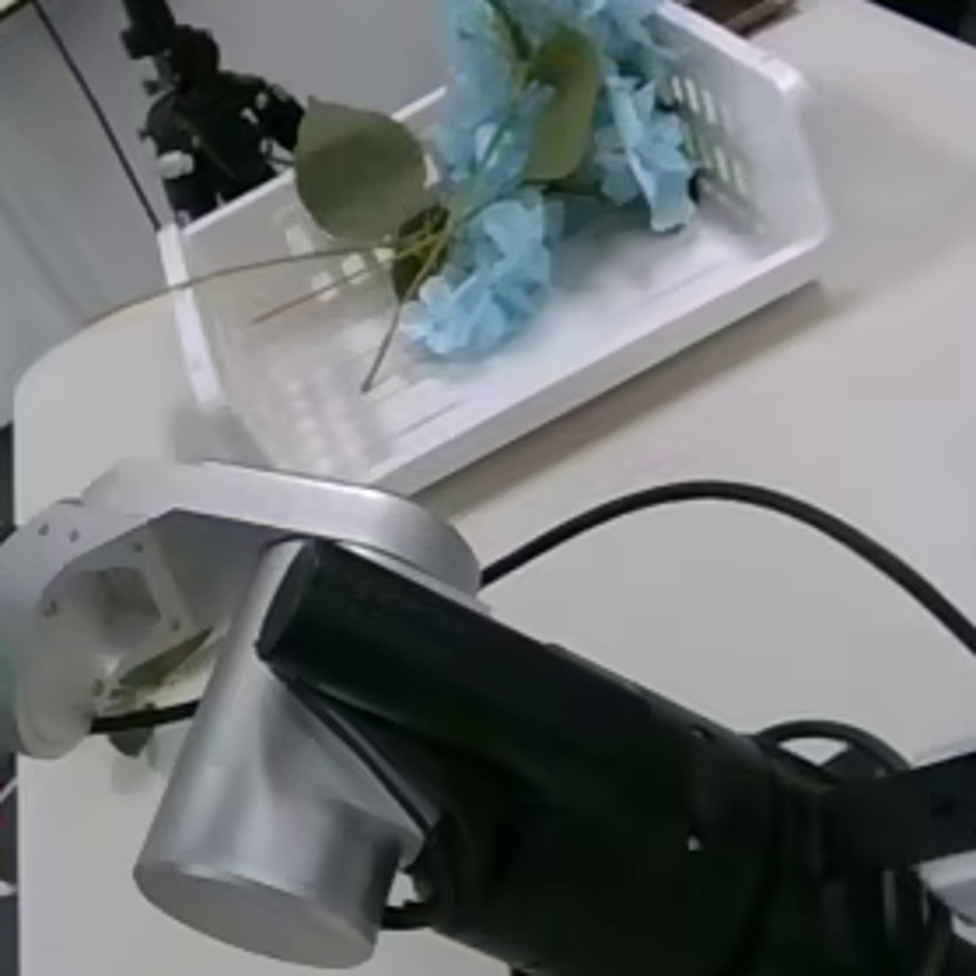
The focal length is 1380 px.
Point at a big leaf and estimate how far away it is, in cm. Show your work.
Location: (348, 173)
Edges: (295, 173), (425, 173)
Size in the image = 425 − 295 = 130 px
Real size ≈ 8.7 cm
Depth = focal length × real size / size in the image = 1380 × 8.7 / 130 = 92.4 cm
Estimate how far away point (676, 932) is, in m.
0.36
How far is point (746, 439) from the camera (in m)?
0.71
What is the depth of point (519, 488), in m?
0.76
